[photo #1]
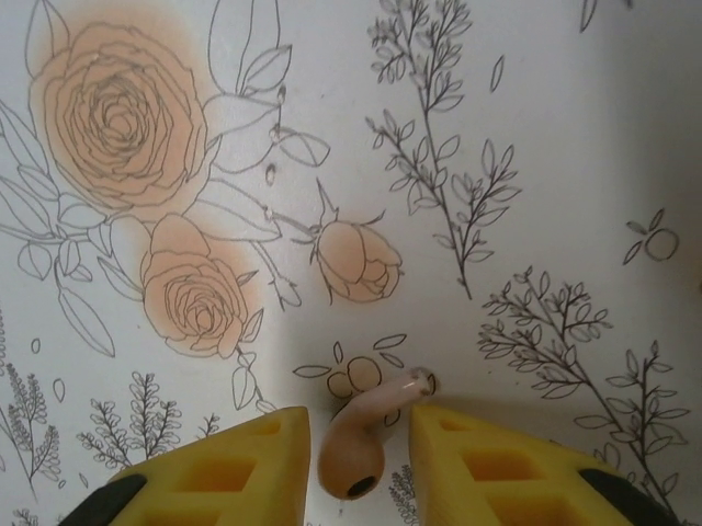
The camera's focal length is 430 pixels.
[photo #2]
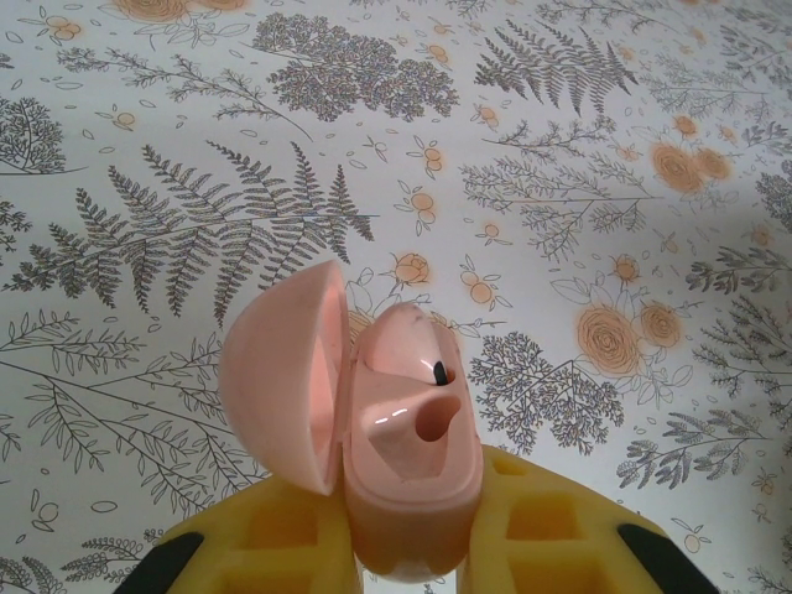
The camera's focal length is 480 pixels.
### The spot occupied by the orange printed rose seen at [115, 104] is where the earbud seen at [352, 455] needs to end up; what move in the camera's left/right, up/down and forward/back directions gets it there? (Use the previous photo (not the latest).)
left 0.049m, up 0.076m, back 0.006m

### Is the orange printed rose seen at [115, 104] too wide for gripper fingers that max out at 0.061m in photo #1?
no

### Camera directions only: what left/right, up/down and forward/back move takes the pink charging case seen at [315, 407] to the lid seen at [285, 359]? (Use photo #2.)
left 0.004m, up 0.006m, forward 0.001m

